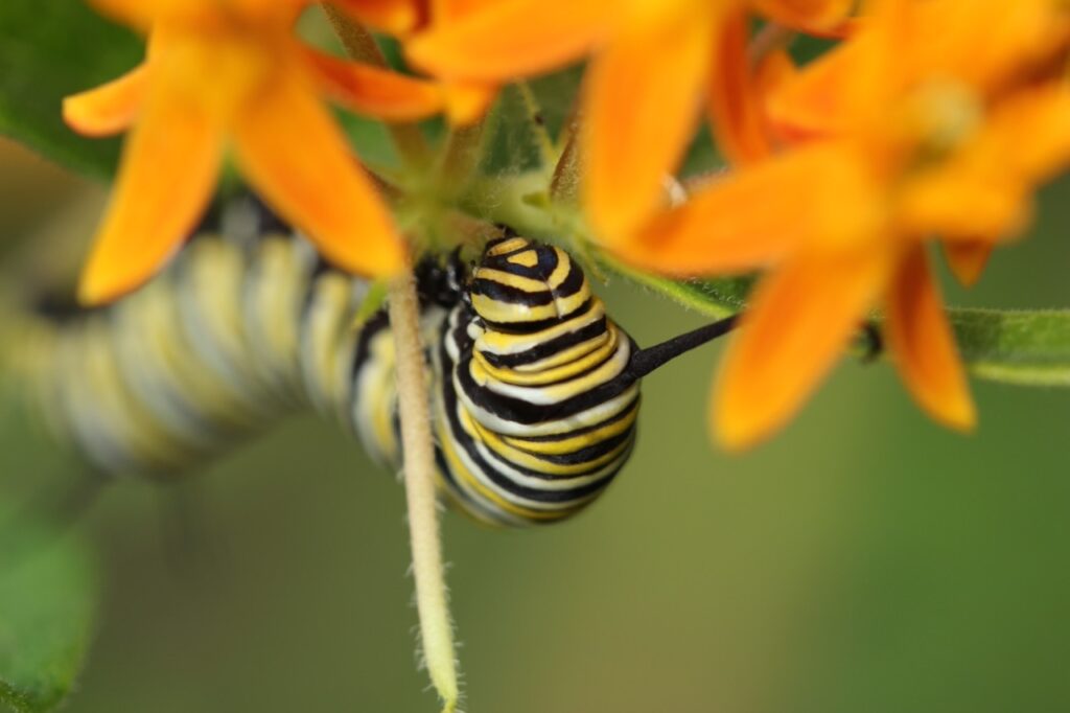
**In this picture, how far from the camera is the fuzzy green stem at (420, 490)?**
7.7 centimeters.

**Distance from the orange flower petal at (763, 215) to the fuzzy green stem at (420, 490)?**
2.0 centimeters.

